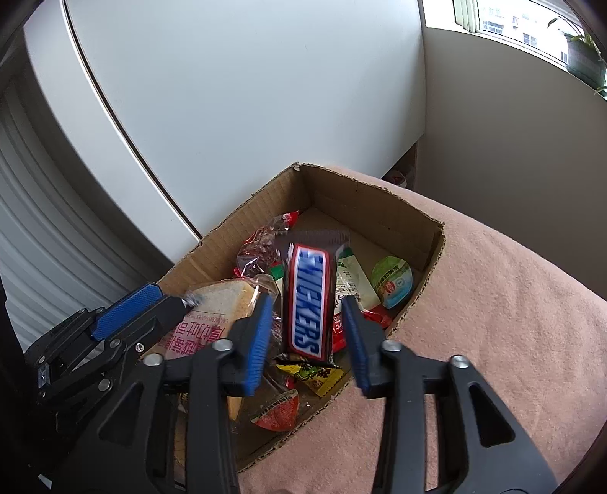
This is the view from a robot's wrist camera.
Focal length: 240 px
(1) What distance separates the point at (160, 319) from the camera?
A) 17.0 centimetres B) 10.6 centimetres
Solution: B)
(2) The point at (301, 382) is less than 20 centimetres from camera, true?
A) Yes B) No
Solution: A)
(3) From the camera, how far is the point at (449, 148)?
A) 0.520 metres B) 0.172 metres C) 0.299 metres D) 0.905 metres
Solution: A)
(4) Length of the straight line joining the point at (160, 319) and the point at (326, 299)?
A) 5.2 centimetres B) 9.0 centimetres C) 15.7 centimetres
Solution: B)
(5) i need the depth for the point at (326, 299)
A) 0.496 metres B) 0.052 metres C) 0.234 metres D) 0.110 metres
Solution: D)
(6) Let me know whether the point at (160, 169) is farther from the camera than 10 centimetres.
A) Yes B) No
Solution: A)
